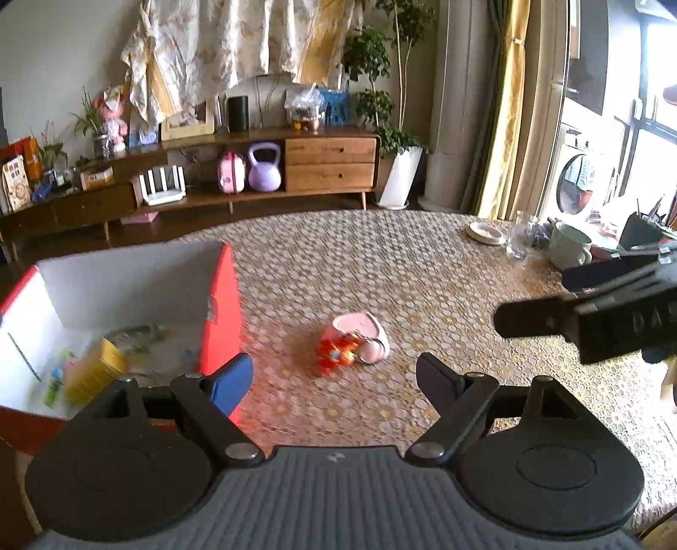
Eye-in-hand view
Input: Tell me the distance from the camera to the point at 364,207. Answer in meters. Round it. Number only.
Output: 1.8
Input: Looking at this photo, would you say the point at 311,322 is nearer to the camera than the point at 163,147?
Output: Yes.
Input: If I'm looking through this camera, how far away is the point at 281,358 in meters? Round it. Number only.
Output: 0.3
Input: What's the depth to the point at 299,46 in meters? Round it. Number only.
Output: 1.3
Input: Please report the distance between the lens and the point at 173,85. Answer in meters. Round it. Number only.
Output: 1.3
